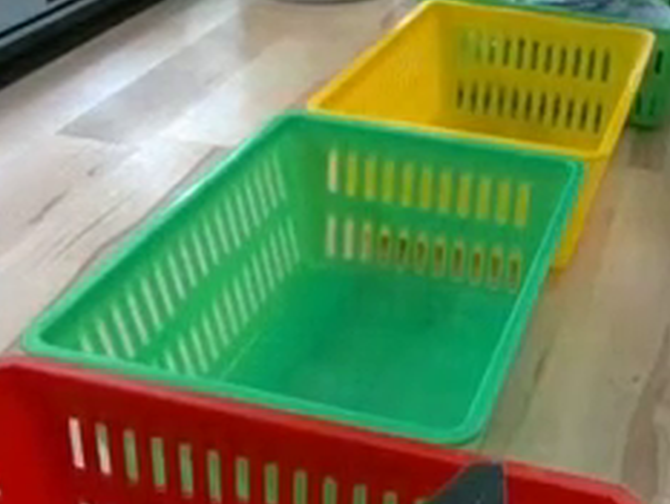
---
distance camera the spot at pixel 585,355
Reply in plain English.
The estimated depth of the spot at pixel 585,355 from the camera is 35.0 centimetres.
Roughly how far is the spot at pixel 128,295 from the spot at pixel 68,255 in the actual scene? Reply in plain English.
The spot at pixel 128,295 and the spot at pixel 68,255 sit about 15.0 centimetres from each other.
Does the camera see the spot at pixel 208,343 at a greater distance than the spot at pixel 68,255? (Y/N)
N
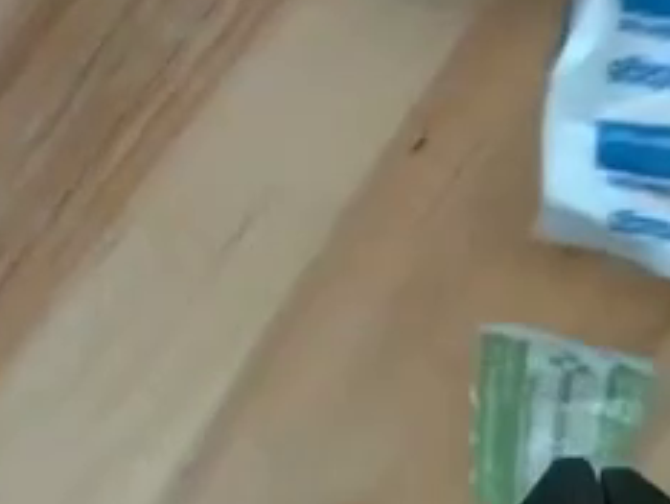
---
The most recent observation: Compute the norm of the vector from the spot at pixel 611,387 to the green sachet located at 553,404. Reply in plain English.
Going straight from the spot at pixel 611,387 to the green sachet located at 553,404 covers 0.8 centimetres.
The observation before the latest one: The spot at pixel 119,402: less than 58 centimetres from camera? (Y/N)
Y
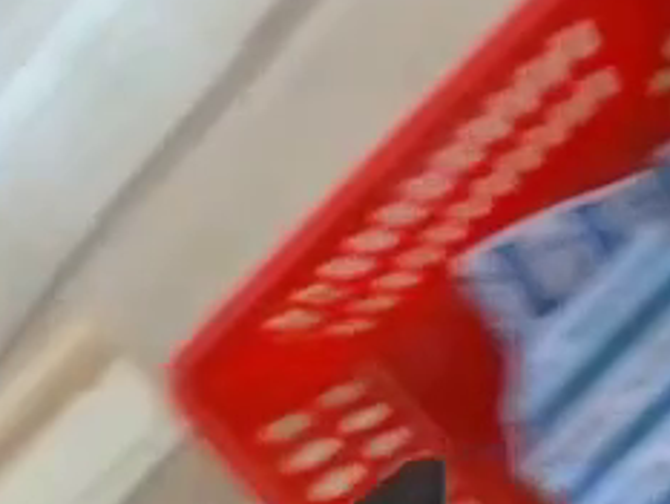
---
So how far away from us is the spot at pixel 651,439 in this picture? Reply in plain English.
In camera coordinates, the spot at pixel 651,439 has a depth of 18.8 centimetres.
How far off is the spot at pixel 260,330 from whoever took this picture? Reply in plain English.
The spot at pixel 260,330 sits 17.1 centimetres from the camera.
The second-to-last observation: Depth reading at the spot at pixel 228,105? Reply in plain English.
The camera is separated from the spot at pixel 228,105 by 11.7 centimetres.
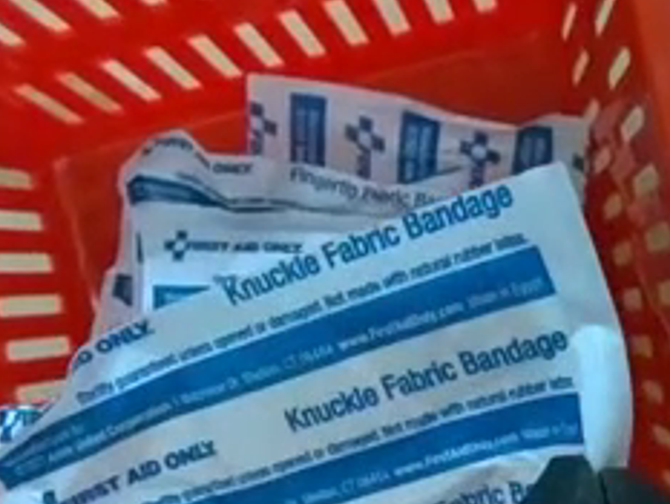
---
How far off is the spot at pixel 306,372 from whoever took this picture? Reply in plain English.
The depth of the spot at pixel 306,372 is 12.6 centimetres.
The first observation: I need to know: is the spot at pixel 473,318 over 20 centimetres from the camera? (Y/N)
Y
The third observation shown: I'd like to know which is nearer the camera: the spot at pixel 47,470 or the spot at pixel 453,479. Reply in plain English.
Between the spot at pixel 47,470 and the spot at pixel 453,479, the one more in the foreground is the spot at pixel 453,479.
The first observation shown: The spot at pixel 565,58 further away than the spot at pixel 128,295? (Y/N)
Y
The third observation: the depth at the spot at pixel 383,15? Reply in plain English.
By my estimate, the spot at pixel 383,15 is 21.3 centimetres from the camera.
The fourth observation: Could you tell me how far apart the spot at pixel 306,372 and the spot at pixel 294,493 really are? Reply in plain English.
Between the spot at pixel 306,372 and the spot at pixel 294,493, the distance is 1.6 centimetres.
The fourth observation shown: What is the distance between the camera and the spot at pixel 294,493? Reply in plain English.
The spot at pixel 294,493 sits 12.5 centimetres from the camera.
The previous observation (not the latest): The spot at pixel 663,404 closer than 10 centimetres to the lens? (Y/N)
N
